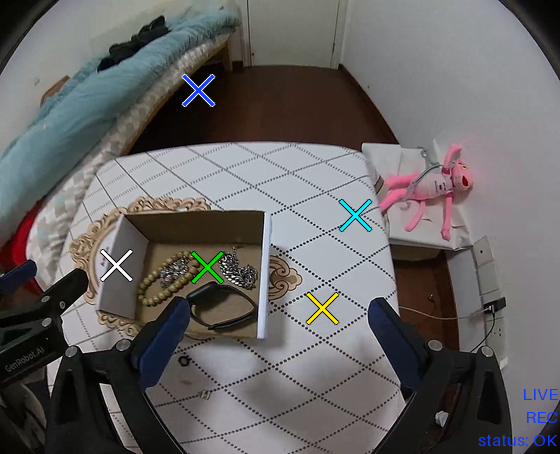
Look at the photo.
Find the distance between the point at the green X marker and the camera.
0.253 m.
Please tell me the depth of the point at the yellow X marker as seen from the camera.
0.234 m.
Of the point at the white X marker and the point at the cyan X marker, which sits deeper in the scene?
The point at the cyan X marker.
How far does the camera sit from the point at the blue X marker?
1.344 m.
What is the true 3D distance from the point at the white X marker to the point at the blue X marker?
1.723 m.
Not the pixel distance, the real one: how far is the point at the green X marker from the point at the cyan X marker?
0.211 m.
